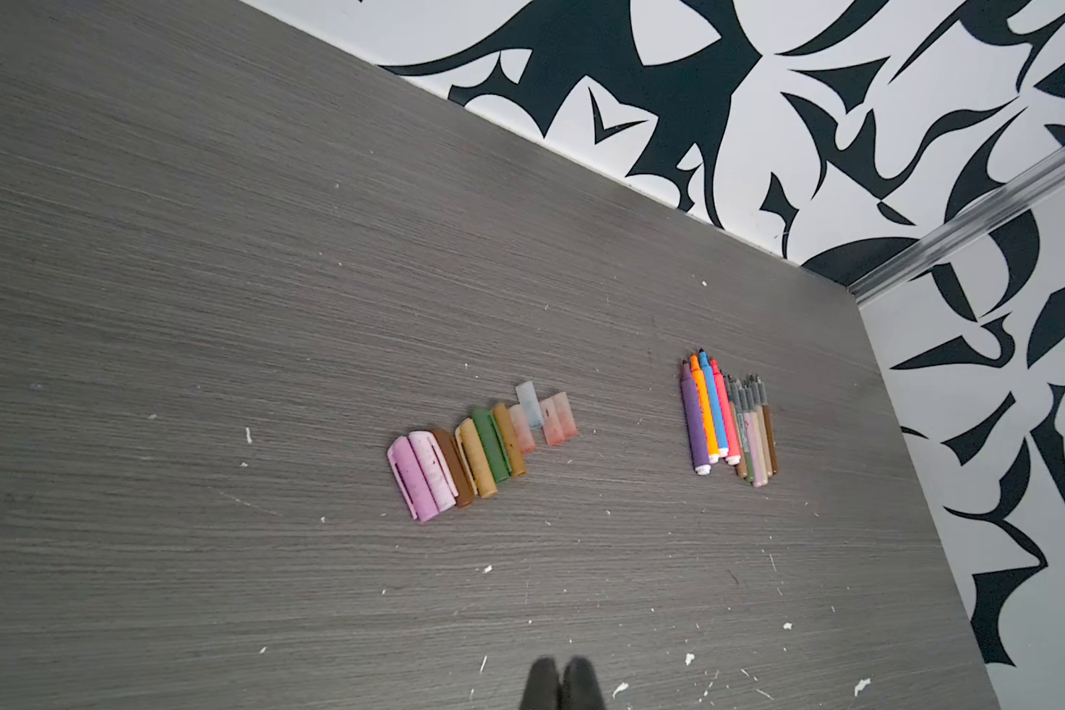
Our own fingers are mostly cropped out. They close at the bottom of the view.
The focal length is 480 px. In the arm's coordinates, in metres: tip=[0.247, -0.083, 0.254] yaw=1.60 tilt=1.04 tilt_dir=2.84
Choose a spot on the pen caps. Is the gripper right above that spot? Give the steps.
Pen caps: pixel (476, 452)
Where the gripper would land: (352, 692)
Gap right in the image ≈ 0.060 m
Gap up in the image ≈ 0.150 m
Image right, in the arm's axes = (cos(yaw), sin(yaw)) = (cos(1.60), sin(1.60)) = (-0.029, 1.000)
Image up, in the arm's axes = (-sin(yaw), cos(yaw)) = (-1.000, -0.029)
Move = gap right * image right + gap up * image up = 0.060 * (-0.029, 1.000) + 0.150 * (-1.000, -0.029) = (-0.152, 0.056) m
Goal = tip + move = (0.247, -0.083) + (-0.152, 0.056) = (0.095, -0.027) m
Length of the move = sqrt((-0.152)^2 + 0.056^2) = 0.162 m
Lined up (within 0.02 m)? 0.162 >= 0.02, so no
